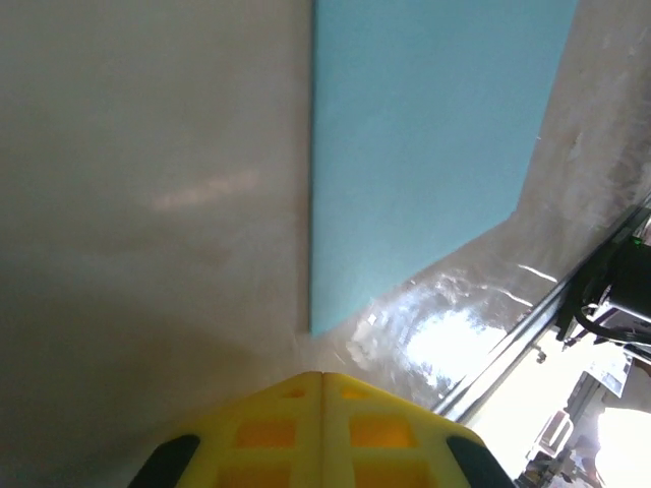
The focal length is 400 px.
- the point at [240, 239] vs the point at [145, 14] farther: the point at [240, 239]
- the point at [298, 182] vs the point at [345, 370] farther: the point at [345, 370]
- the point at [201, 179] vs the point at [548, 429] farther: the point at [548, 429]
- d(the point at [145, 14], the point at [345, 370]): 9.2 cm
